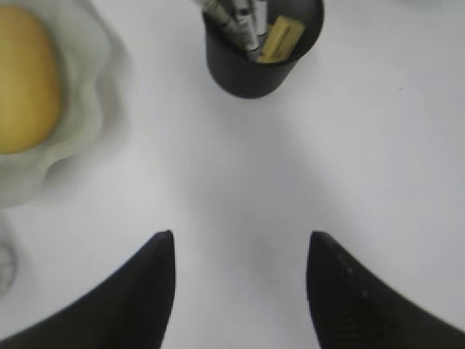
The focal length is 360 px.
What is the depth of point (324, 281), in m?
0.100
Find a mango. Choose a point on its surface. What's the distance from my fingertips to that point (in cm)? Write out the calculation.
Where the fingertips would meet: at (239, 255), depth ≈ 12.0 cm
Mango: at (22, 81), depth ≈ 27.3 cm
Forward = object depth - fingertip depth = 27.3 - 12.0 = 15.3 cm
Right of the fingertips ≈ -16.2 cm
Down from the fingertips ≈ -9.3 cm
Total distance = √(forward² + right² + down²) = √(15.3² + (-16.2)² + (-9.3)²) = 24.1 cm
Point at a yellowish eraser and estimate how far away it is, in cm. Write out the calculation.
Position in the image: (281, 38)
Edges: (267, 36), (293, 48)
Apparent size = √((293 - 267)² + (48 - 36)²) = 29 px
Real size ≈ 2.2 cm
Distance = focal length × real size / apparent size = 360 × 2.2 / 29 = 27.3 cm
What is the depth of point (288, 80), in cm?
33.8
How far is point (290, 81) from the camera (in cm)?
33.8
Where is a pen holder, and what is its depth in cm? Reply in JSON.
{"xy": [247, 69], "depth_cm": 25.4}
